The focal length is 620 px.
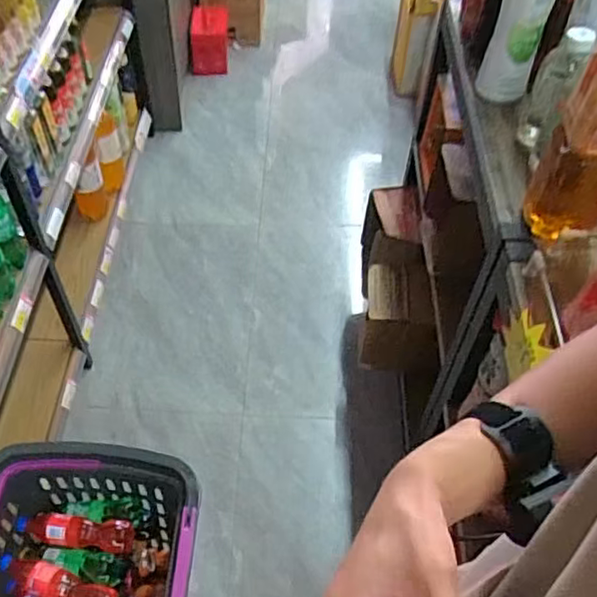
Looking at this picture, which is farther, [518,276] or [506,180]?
[506,180]

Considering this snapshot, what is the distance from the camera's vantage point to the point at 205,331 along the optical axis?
2.04m

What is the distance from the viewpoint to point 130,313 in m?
2.02

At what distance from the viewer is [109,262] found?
2.08 metres

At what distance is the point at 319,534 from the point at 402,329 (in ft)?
1.94

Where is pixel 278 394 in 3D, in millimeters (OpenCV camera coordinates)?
(-69, 306, 1917)

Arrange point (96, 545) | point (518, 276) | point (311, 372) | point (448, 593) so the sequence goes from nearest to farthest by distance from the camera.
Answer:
point (448, 593)
point (518, 276)
point (96, 545)
point (311, 372)

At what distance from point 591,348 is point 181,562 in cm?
83.5

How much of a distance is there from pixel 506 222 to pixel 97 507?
947 millimetres

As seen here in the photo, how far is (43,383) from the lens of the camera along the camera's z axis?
171.7 cm

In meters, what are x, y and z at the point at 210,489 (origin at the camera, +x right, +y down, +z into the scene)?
(-0.241, 0.523, 1.619)

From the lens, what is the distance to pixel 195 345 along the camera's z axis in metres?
1.99

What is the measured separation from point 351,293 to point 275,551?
1.07 meters

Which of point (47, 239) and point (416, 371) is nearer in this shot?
point (47, 239)

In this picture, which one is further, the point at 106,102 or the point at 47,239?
the point at 106,102

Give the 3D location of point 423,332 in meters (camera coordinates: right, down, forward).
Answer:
(0.326, 0.100, 1.728)

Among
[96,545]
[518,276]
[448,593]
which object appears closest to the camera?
[448,593]

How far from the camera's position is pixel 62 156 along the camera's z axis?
5.451ft

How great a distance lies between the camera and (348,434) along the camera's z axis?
74.63 inches

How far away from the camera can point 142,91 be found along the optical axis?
2492mm

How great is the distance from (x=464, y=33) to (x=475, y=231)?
1.533 ft

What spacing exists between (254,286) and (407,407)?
77.8 cm

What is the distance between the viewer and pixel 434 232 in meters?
1.49
